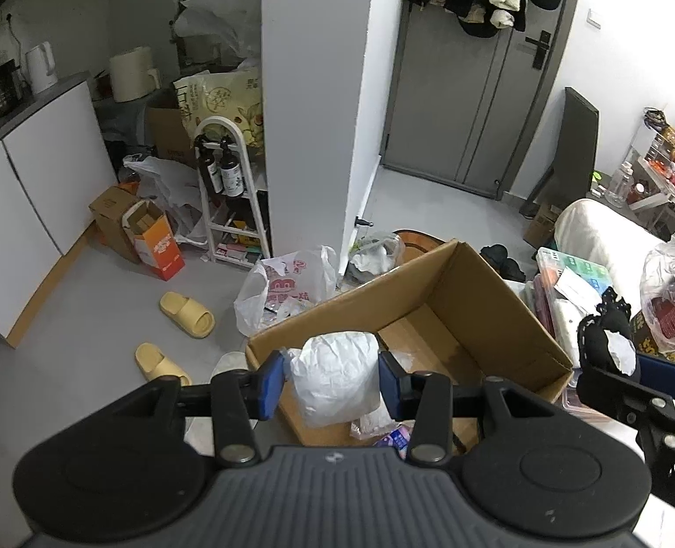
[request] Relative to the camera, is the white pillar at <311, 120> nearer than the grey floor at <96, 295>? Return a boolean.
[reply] true
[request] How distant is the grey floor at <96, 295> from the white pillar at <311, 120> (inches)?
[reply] 43.4 in
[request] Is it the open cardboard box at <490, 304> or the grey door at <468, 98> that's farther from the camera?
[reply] the grey door
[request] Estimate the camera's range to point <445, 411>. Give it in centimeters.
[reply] 7.6 cm
